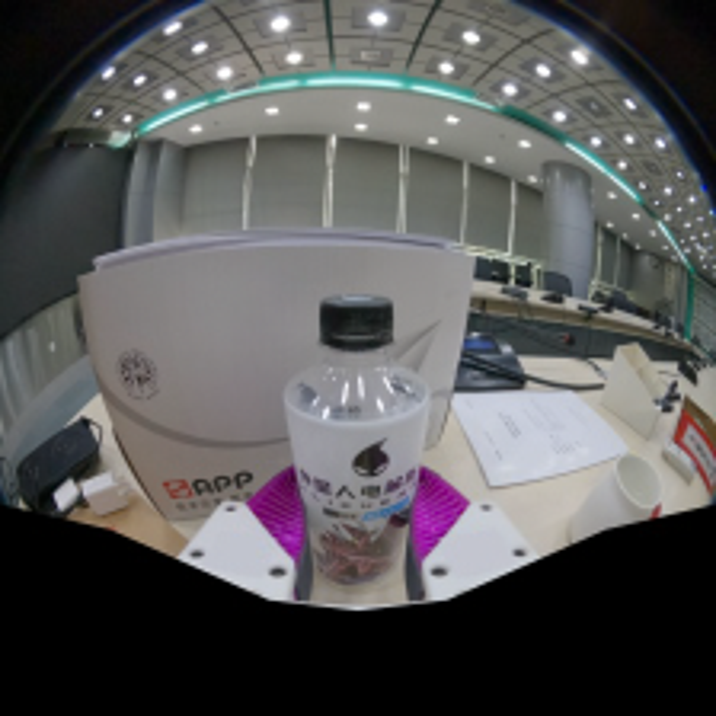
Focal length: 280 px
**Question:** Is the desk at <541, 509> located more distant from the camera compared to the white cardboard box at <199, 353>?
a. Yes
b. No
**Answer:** a

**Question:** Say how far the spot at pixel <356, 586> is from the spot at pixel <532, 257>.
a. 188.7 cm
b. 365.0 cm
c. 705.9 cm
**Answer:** c

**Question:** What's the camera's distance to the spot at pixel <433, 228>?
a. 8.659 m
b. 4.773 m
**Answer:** b

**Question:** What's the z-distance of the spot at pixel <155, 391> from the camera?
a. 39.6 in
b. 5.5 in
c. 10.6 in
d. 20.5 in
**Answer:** b

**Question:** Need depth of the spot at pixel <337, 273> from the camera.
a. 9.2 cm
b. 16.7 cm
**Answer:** b

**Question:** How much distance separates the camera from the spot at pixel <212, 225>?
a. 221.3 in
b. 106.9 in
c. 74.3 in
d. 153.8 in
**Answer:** d

